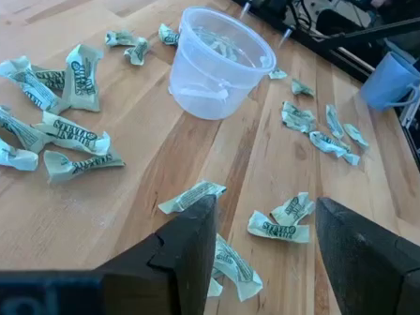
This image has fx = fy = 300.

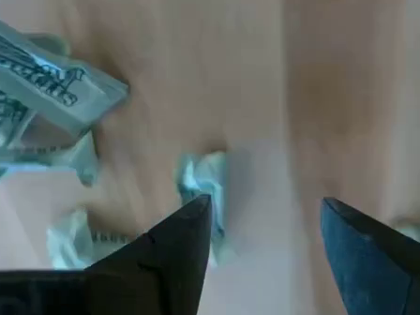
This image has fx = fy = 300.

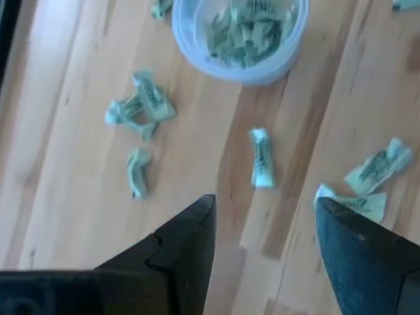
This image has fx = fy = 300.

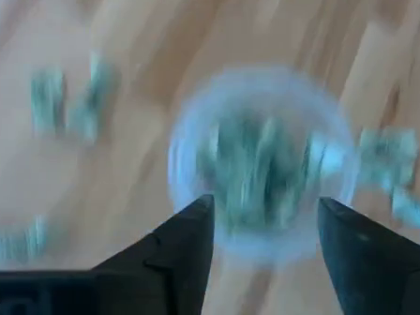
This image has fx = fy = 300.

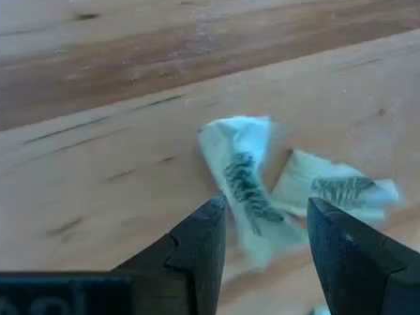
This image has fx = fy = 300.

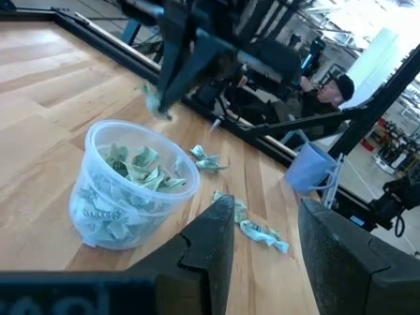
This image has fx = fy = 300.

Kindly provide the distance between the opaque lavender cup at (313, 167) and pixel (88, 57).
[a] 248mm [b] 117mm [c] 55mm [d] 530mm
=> d
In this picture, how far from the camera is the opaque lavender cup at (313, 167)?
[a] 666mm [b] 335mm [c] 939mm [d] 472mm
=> a
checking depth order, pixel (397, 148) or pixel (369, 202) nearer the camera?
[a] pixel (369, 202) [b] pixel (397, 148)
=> a
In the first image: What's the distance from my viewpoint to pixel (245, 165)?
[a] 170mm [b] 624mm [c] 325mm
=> c
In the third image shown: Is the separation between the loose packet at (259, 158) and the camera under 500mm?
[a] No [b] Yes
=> b
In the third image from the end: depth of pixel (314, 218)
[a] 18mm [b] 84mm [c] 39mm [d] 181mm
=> d
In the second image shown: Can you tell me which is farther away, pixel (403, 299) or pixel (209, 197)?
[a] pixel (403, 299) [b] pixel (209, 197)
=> b
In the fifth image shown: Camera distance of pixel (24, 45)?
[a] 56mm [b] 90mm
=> b
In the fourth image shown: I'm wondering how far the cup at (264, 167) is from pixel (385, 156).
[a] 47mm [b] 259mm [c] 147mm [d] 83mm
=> c
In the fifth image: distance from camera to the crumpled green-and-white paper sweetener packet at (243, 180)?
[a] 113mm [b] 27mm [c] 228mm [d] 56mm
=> a
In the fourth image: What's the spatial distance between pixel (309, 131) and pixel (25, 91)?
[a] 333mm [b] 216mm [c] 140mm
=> b
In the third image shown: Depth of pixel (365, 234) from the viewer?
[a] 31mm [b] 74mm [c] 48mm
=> b
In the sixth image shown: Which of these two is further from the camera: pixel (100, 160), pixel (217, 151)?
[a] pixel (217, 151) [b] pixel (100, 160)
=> a
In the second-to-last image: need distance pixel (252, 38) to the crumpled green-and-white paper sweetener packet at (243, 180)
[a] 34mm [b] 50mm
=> b
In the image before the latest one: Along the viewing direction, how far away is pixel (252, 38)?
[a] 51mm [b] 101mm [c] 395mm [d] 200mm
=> b
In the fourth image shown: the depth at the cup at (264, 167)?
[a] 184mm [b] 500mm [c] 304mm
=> a
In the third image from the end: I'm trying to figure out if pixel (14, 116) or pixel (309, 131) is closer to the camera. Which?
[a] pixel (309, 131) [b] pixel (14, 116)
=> a
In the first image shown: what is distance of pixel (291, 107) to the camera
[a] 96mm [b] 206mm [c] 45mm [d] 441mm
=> d
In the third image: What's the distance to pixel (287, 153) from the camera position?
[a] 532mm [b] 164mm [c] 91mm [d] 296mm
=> d
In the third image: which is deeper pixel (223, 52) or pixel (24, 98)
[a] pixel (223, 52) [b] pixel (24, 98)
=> b
